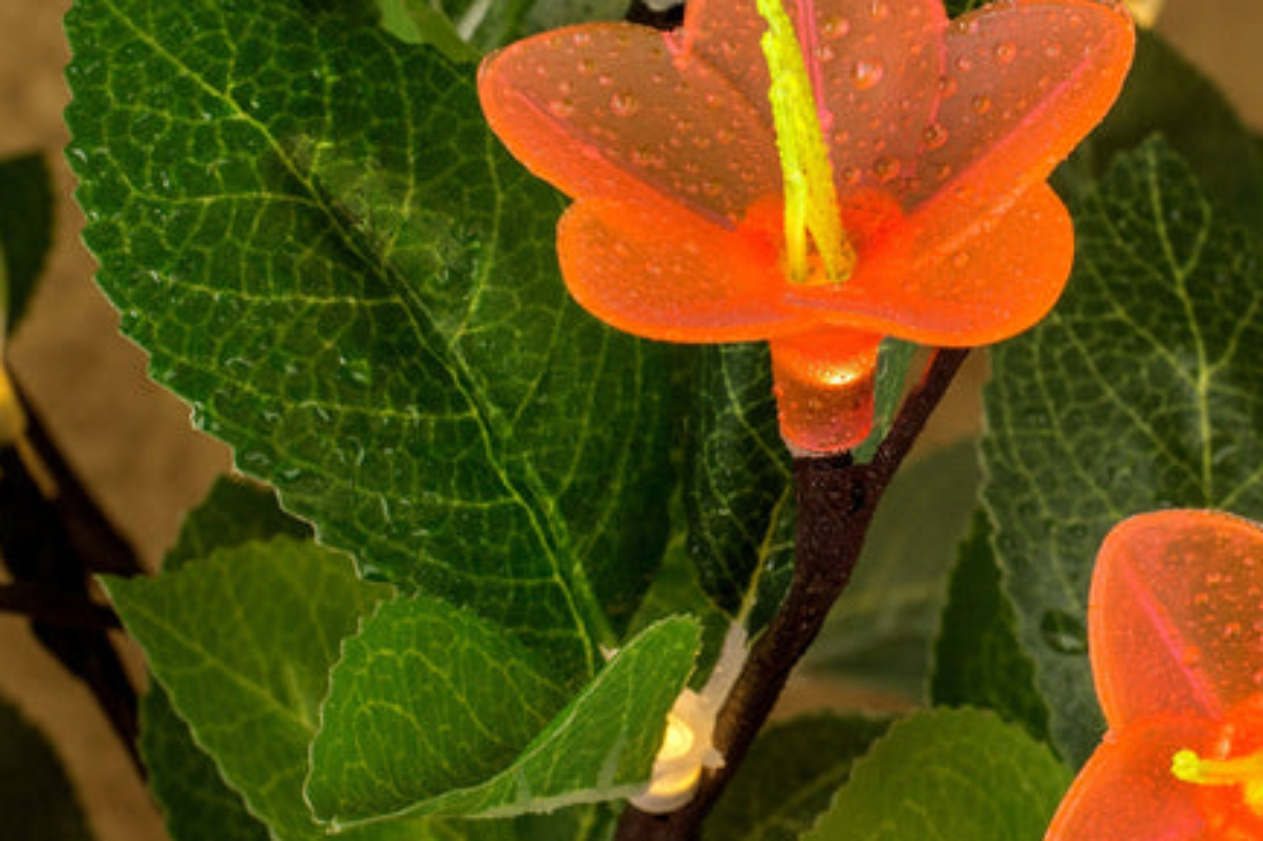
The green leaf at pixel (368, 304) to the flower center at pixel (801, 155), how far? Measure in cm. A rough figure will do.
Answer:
5 centimetres
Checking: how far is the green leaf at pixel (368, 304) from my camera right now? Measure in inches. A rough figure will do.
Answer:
11 inches
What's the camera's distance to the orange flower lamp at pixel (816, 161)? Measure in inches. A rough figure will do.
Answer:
10 inches
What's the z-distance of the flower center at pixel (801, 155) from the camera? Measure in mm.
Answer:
242 millimetres
